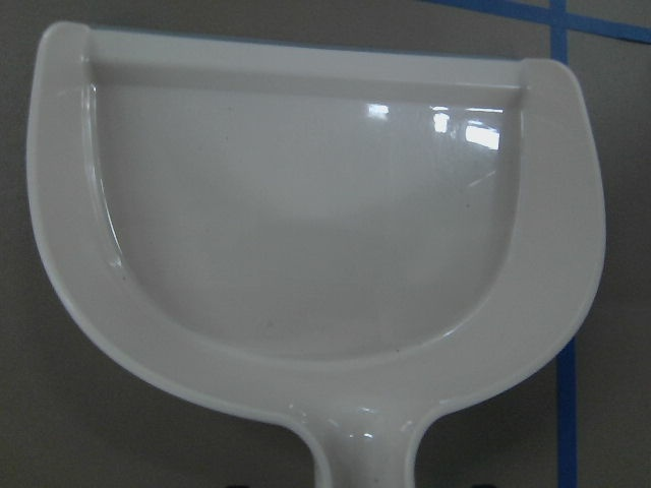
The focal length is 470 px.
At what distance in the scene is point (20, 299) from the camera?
0.199 metres

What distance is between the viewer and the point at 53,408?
19.5 cm

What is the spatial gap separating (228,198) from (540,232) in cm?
15.1

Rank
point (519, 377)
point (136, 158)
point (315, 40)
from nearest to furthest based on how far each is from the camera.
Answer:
point (519, 377), point (136, 158), point (315, 40)

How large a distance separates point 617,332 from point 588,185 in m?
0.079

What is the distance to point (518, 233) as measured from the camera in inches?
9.22

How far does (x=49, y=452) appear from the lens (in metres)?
0.193

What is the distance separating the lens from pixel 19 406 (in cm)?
19.3

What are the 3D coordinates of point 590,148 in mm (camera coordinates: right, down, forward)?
(131, -49, 235)

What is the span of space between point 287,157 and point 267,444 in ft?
0.428

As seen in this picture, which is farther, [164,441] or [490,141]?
[490,141]

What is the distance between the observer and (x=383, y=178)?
22.9cm

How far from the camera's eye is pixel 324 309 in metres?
0.216

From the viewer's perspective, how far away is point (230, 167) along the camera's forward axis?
0.720 feet

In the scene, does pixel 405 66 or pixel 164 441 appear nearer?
pixel 164 441

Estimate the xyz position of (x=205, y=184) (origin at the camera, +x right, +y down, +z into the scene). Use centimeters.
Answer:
(-5.5, -2.9, 21.7)

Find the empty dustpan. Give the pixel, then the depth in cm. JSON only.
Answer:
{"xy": [306, 203], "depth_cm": 22.2}
